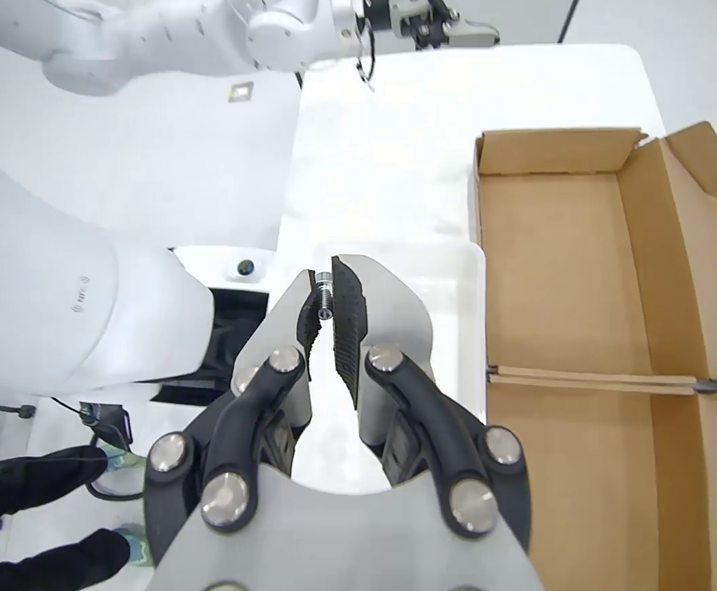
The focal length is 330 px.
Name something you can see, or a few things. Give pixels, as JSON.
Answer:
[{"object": "small threaded metal bolt", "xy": [324, 295]}]

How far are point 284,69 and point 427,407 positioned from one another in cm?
44.5

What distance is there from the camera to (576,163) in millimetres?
451

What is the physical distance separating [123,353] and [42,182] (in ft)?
6.44

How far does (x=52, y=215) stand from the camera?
0.32 metres

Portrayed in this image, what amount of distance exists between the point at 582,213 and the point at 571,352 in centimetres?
19.8

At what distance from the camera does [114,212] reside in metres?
1.46

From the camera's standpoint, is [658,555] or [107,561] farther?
[107,561]

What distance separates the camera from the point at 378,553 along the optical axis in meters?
0.05

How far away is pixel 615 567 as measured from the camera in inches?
13.48

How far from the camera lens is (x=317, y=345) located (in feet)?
1.51

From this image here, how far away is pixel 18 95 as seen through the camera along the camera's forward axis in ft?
6.11

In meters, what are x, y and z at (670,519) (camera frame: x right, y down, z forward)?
(0.335, 0.242, 0.335)

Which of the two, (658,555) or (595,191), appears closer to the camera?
(658,555)

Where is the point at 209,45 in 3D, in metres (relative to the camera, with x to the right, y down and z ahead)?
(-0.184, -0.304, 0.371)

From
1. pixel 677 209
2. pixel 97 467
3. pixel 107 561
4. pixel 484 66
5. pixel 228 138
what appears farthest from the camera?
pixel 228 138

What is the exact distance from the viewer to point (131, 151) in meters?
1.54

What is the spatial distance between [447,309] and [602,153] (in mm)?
308
